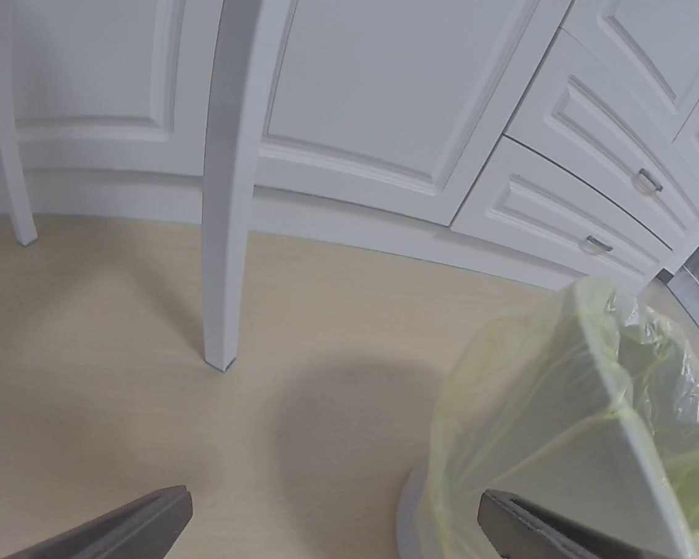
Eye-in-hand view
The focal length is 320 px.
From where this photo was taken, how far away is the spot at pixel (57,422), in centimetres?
20.3
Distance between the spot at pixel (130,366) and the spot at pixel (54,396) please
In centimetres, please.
8.4
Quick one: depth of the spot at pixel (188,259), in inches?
16.5
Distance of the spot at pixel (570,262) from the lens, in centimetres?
67.2
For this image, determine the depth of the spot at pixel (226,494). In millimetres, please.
216
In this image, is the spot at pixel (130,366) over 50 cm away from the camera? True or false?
False.
